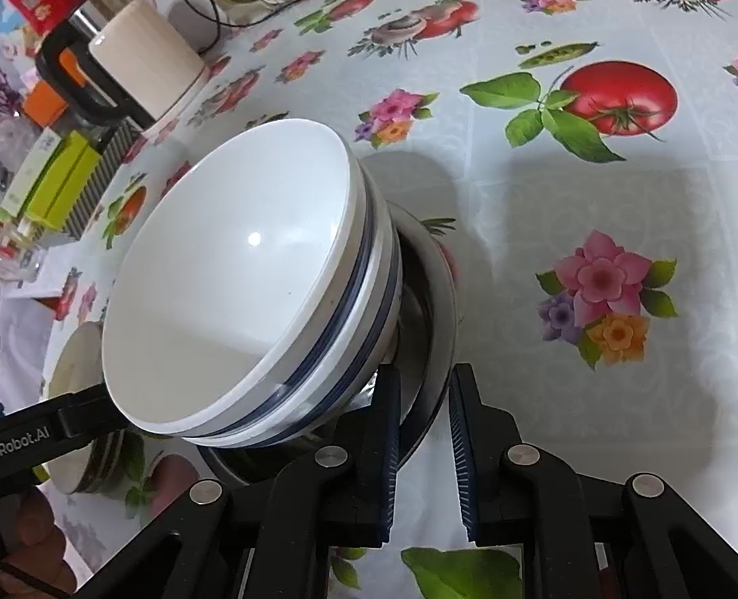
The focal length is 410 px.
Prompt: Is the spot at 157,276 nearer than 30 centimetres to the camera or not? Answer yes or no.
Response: Yes.

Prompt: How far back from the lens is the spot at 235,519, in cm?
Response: Approximately 6.7 centimetres.

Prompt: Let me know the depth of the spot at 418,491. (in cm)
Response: Approximately 14.9 centimetres.

